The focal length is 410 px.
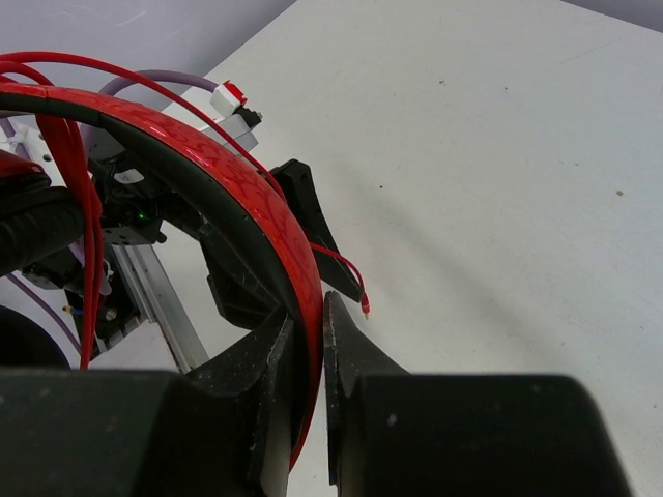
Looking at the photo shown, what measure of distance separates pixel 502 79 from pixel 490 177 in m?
0.165

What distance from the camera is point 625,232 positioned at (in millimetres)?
413

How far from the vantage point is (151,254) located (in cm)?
63.0

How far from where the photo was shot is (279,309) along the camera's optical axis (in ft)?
0.381

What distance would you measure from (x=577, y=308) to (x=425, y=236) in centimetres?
17.6

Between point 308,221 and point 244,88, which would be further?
point 244,88

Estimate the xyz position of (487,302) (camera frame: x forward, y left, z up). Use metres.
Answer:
(0.429, -0.165, -0.051)

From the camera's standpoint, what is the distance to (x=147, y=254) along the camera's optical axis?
63.2 cm

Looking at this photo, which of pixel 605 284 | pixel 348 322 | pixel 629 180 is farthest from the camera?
pixel 629 180

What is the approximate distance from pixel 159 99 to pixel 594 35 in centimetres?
75.2

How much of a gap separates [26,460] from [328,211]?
53.0 cm

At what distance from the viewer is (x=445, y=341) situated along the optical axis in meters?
0.426

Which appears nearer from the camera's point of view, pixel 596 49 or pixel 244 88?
pixel 596 49

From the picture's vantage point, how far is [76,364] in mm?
580

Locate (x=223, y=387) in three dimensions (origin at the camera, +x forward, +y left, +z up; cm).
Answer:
(6.9, 1.9, -2.3)

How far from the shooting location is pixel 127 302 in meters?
0.598

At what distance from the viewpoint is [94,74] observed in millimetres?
729

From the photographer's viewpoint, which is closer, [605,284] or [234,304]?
[234,304]

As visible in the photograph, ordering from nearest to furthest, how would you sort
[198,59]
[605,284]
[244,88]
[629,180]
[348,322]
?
[348,322], [605,284], [629,180], [244,88], [198,59]

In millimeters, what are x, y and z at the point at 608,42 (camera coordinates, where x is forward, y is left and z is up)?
(522, -360, 276)

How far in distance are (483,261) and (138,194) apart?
355mm

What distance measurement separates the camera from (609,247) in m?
0.412

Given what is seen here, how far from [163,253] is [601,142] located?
2.002 feet
